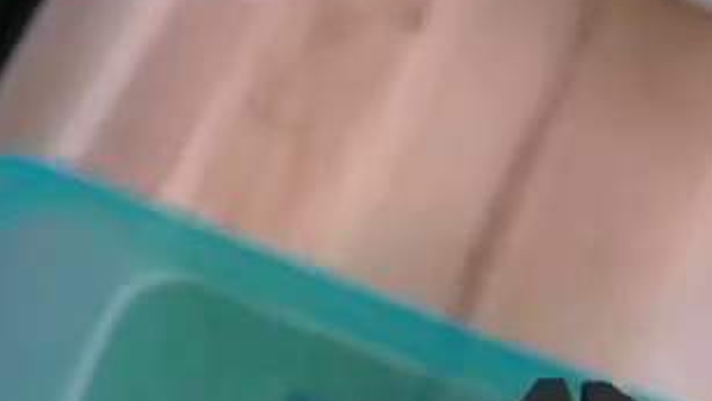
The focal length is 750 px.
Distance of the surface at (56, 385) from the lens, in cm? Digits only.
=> 19.9
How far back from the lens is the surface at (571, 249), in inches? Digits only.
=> 7.4
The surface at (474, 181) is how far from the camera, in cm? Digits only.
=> 19.7
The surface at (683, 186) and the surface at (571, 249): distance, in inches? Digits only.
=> 1.4
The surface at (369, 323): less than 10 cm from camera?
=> nope
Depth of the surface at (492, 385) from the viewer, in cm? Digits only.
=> 18.2
